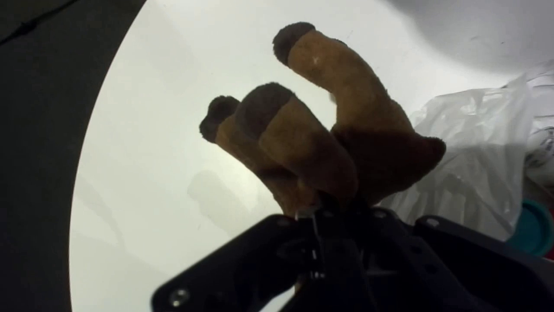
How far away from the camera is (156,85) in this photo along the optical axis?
368mm

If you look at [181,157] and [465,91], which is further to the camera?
[181,157]

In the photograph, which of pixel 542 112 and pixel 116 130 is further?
pixel 116 130

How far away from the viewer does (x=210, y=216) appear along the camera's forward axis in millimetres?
355

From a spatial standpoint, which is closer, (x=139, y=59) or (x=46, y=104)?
(x=139, y=59)

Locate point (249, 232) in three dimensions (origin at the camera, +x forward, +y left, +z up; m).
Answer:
(0.114, 0.010, -0.026)

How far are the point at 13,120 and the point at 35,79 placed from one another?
18.3cm

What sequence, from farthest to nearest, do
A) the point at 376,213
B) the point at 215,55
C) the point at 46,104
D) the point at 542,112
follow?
the point at 46,104
the point at 215,55
the point at 542,112
the point at 376,213

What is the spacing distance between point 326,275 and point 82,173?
0.39 metres

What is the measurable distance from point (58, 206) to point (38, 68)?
0.53 metres

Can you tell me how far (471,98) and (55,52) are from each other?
1.41 metres

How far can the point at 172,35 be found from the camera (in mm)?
365

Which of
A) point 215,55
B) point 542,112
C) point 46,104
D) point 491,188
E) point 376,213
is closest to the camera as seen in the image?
point 376,213

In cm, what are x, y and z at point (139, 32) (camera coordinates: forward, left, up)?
(37.1, 16.3, 14.7)

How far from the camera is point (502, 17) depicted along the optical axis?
0.30 metres

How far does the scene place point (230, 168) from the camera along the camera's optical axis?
1.152 ft

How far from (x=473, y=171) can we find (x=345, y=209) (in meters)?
0.15

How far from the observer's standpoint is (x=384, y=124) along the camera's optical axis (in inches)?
5.73

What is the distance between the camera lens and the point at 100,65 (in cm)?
117.9

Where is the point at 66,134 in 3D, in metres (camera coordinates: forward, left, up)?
(1.210, 0.809, 0.090)

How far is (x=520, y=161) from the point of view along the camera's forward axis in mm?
237

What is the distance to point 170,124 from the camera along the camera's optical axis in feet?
1.20

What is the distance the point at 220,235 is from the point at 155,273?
0.304 feet
